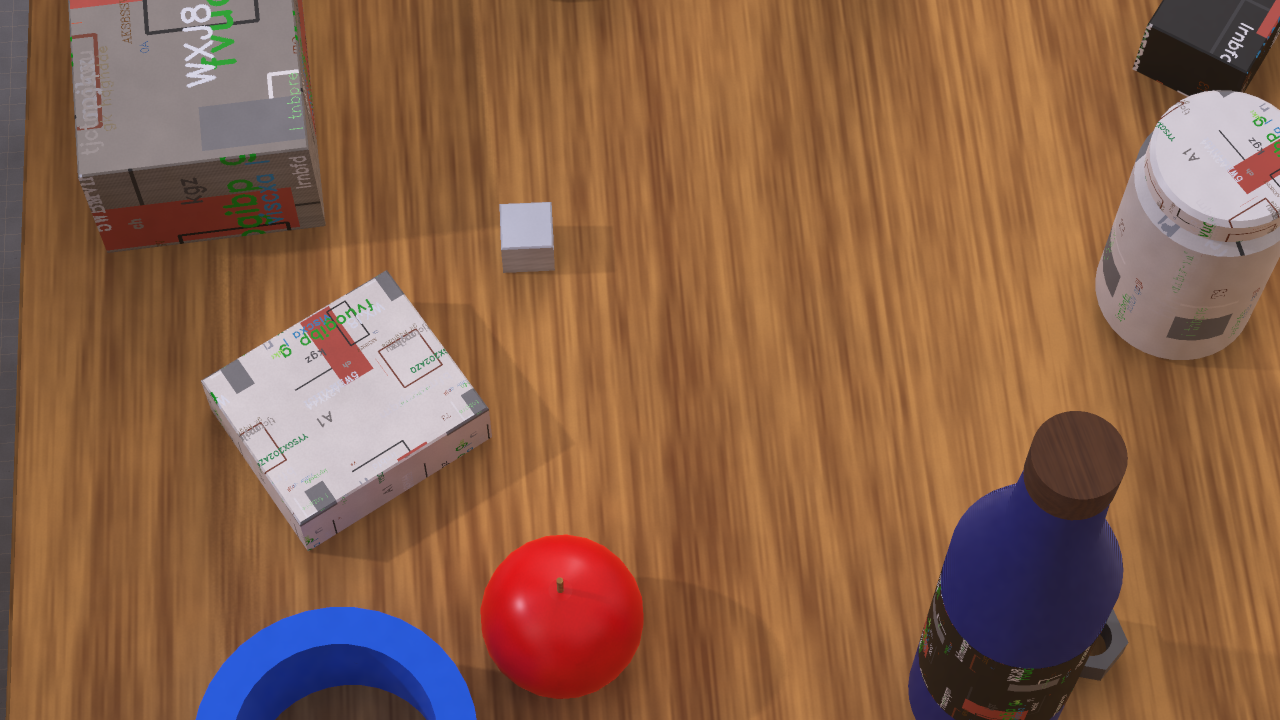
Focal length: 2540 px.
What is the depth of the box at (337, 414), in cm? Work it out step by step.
Actual size ≈ 9.1 cm
Endpoints: (251, 468), (444, 348)
Apparent size = √((444 - 251)² + (468 - 348)²) = 227 px
Distance from the camera = focal length × actual size / apparent size = 2540 × 9.1 / 227 = 101.8 cm
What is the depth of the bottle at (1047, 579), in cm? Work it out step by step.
Actual size ≈ 5.9 cm
Endpoints: (948, 549), (1115, 601)
Apparent size = √((1115 - 948)² + (601 - 549)²) = 175 px
Distance from the camera = focal length × actual size / apparent size = 2540 × 5.9 / 175 = 85.6 cm
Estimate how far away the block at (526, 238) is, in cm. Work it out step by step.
Actual size ≈ 2.9 cm
Endpoints: (525, 203), (528, 271)
Apparent size = √((528 - 525)² + (271 - 203)²) = 68 px
Distance from the camera = focal length × actual size / apparent size = 2540 × 2.9 / 68 = 108.3 cm
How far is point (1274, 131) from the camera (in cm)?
97.1
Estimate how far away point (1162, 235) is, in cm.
97.5
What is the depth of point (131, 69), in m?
1.040
